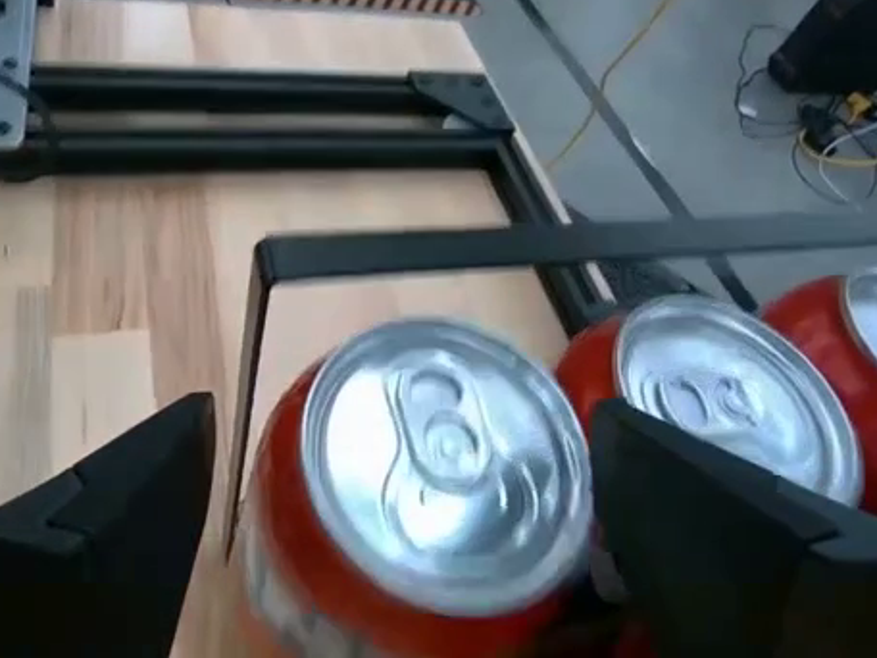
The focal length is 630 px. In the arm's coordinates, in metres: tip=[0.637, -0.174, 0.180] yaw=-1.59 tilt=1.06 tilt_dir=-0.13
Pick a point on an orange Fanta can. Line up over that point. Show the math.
Orange Fanta can: at (424, 472)
Going straight down, the gripper lands at: (408, 423)
Gap right in the image ≈ 0.002 m
Gap up in the image ≈ -0.009 m
Image right, in the arm's axes = (cos(yaw), sin(yaw)) = (cos(-1.59), sin(-1.59)) = (-0.019, -1.000)
Image up, in the arm's axes = (-sin(yaw), cos(yaw)) = (1.000, -0.019)
Move = gap right · image right + gap up · image up = 0.002 · (-0.019, -1.000) + (-0.009) · (1.000, -0.019) = (-0.009, -0.002) m
New position = tip + move = (0.637, -0.174) + (-0.009, -0.002) = (0.628, -0.176) m
Length of the move = √((-0.009)² + (-0.002)²) = 0.009 m
Already lined up (within 0.02 m)? 0.009 < 0.02, so yes
